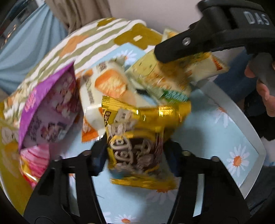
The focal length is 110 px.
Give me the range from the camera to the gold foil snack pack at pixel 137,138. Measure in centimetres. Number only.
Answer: 7.2
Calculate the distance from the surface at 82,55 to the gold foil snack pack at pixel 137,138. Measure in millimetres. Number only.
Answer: 671
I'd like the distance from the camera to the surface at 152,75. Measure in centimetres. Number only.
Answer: 11.2
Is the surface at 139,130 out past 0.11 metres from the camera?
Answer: nope
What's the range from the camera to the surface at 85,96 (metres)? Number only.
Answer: 0.118
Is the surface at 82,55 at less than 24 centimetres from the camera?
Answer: nope
